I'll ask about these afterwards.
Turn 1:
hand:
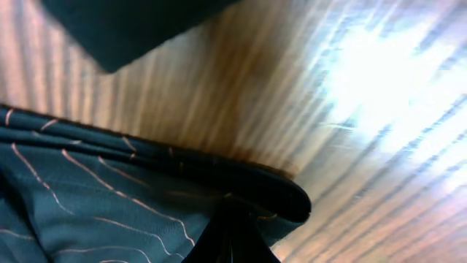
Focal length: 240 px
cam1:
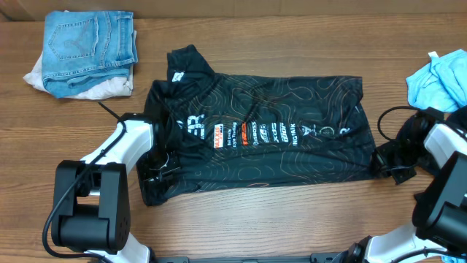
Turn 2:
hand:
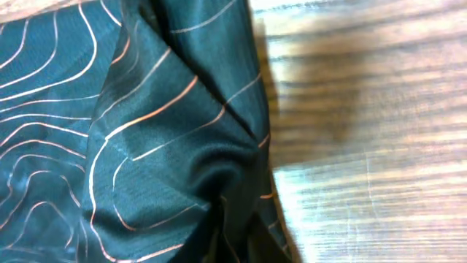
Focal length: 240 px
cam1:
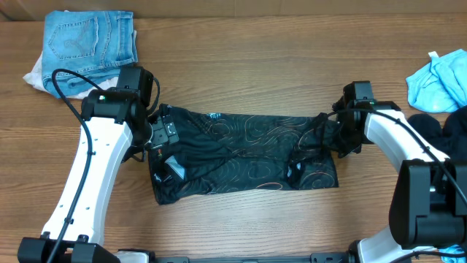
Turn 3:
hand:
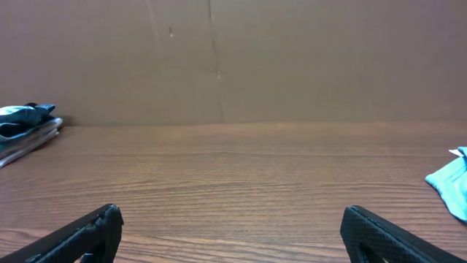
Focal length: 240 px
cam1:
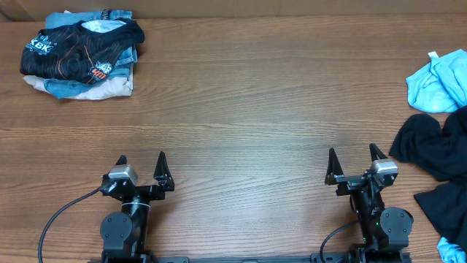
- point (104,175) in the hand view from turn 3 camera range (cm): 46
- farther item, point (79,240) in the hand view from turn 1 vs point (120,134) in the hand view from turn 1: point (79,240) in the hand view from turn 1
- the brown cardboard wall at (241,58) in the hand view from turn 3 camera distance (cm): 57
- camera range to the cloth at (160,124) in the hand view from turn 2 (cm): 10
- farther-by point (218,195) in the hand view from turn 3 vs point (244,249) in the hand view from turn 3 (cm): 9
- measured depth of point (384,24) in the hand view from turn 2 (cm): 8
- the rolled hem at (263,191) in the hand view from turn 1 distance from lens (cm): 9
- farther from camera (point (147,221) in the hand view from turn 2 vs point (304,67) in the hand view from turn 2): point (147,221) in the hand view from turn 2
